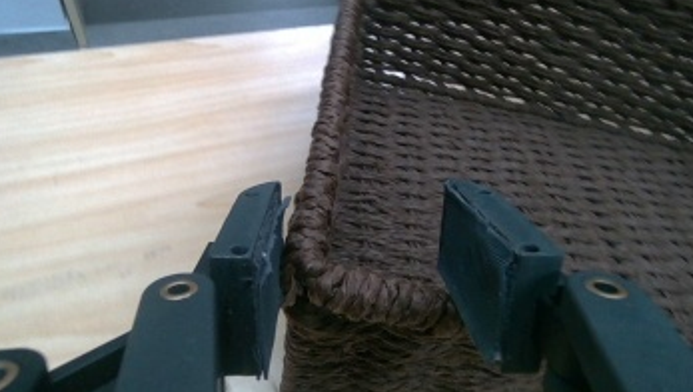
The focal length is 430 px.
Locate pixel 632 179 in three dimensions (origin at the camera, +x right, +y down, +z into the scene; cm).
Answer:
(19.7, -1.2, 31.1)

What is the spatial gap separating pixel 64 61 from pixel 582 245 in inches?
15.07

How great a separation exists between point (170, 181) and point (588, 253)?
25.1 centimetres

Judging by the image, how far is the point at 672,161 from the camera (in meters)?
0.331

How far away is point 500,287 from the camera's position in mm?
78

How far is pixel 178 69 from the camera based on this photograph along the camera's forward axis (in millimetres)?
334

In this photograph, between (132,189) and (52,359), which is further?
(132,189)

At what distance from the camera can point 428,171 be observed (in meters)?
0.276

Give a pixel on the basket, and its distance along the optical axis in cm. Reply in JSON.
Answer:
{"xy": [542, 153], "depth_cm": 31.1}

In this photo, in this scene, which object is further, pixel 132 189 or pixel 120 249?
pixel 132 189

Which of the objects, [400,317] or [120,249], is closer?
[400,317]

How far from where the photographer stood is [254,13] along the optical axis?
1.550 metres

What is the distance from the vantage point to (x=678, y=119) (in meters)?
0.335

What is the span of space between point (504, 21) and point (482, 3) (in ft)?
0.066

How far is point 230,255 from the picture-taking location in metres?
0.073

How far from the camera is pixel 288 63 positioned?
365 millimetres

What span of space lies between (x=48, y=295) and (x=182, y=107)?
0.514 feet

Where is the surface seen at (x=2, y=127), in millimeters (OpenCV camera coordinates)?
(-223, -45, 263)
